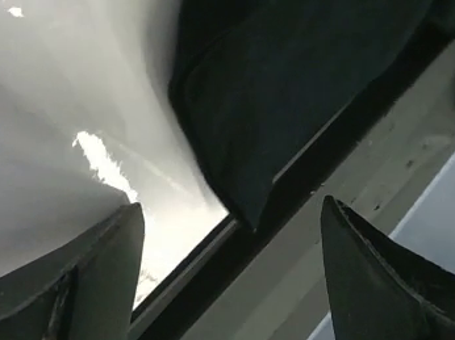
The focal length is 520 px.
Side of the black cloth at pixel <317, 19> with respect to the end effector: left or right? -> Right, no doubt.
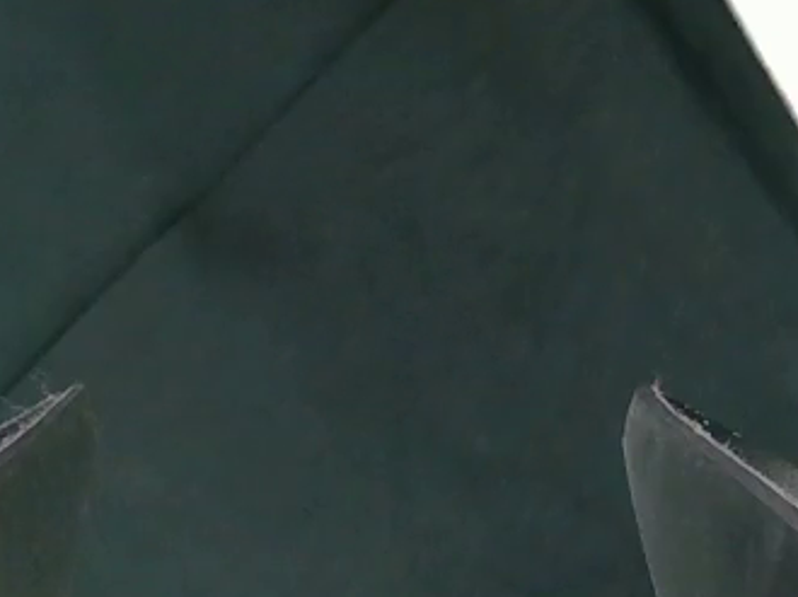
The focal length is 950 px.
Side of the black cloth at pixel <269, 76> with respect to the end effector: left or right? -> Left, no doubt.
